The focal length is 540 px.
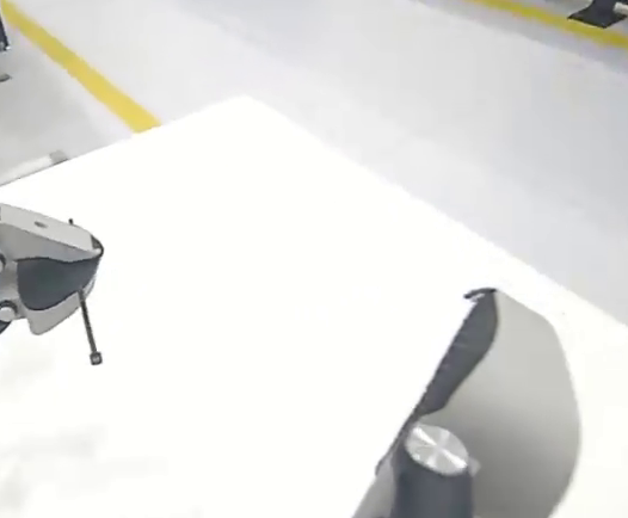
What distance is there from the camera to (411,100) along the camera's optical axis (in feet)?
5.919

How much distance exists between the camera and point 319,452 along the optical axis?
0.371 metres

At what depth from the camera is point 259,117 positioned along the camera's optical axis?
0.622m

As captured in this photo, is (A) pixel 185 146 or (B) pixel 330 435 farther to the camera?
(A) pixel 185 146

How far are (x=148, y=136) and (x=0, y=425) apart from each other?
36.4 centimetres

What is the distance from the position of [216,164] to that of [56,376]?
285mm

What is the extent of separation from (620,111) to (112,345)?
5.672ft

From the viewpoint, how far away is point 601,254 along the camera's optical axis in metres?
1.414

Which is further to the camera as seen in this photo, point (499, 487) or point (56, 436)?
point (56, 436)

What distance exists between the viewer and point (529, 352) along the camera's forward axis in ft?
0.318

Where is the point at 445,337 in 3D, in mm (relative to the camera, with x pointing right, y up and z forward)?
(95, -62, 444)

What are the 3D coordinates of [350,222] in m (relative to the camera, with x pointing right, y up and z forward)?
(0.026, 0.033, 0.521)

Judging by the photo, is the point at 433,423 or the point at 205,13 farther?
the point at 205,13

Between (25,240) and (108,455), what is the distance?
20.7cm

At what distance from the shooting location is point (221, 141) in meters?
0.596

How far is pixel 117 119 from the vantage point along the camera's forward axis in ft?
5.688

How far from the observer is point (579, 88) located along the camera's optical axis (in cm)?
183.2

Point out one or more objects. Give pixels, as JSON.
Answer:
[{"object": "thin black zip tie", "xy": [93, 349]}]
